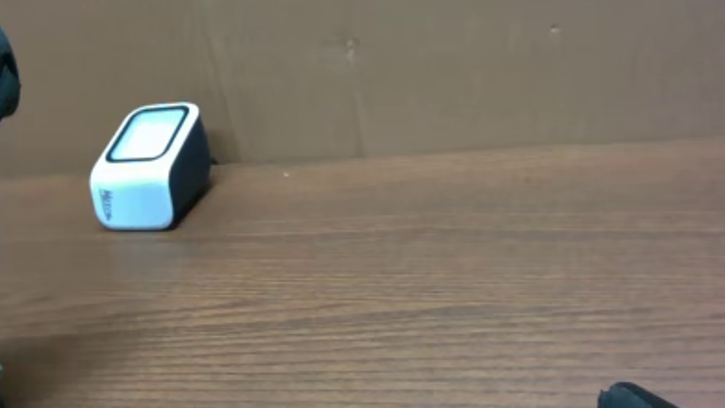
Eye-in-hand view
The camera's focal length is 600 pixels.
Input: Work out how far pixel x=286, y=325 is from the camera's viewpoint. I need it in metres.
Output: 0.414 metres.
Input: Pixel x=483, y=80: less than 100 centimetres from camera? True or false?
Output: True.
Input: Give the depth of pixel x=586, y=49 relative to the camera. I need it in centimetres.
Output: 56.4 centimetres.
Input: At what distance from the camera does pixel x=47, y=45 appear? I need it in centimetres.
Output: 68.3 centimetres.
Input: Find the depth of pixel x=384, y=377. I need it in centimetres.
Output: 35.8 centimetres.
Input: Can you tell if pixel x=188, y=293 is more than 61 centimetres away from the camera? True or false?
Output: False.
